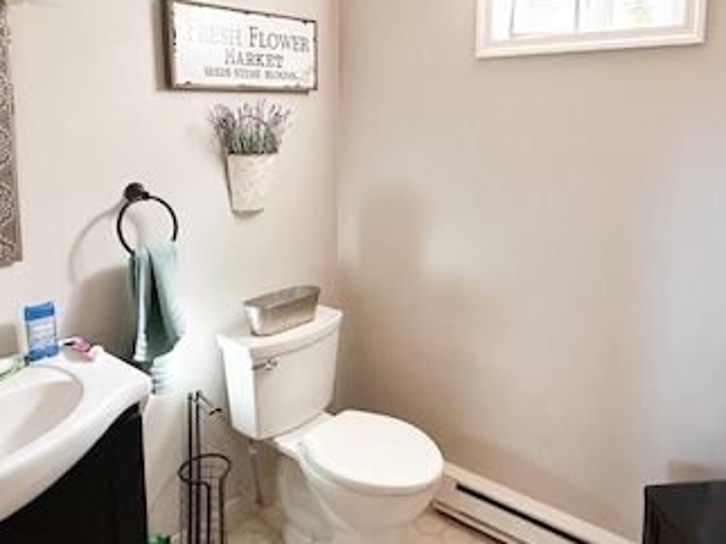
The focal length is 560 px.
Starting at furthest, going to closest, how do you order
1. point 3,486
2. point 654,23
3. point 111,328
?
point 111,328 > point 654,23 > point 3,486

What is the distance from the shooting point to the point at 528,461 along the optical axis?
6.57ft

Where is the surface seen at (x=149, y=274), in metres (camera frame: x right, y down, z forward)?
(-0.59, -0.01, 1.65)

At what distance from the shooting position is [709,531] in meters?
1.30

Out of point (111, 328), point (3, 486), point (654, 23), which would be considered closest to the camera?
point (3, 486)

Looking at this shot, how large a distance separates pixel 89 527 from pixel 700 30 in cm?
189

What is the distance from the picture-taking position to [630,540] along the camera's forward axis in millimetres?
1816

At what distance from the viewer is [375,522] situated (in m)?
1.76

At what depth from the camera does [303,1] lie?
1.99 metres

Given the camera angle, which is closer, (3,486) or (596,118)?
(3,486)

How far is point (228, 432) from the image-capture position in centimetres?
215

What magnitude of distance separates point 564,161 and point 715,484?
0.94 metres

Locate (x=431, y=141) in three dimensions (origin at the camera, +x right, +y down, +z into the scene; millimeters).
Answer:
(257, -486, 1965)

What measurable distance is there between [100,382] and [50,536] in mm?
302

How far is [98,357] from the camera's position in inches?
60.1

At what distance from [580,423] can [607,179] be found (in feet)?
2.59

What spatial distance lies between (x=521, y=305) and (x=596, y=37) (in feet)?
2.91

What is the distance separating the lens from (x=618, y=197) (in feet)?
5.22

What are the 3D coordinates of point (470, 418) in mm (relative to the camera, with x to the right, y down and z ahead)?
(407, 510, 2136)

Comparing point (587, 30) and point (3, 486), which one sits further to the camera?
point (587, 30)

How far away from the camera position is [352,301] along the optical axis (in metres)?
2.40

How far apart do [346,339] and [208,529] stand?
0.82 meters

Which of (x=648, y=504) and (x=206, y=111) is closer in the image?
(x=648, y=504)
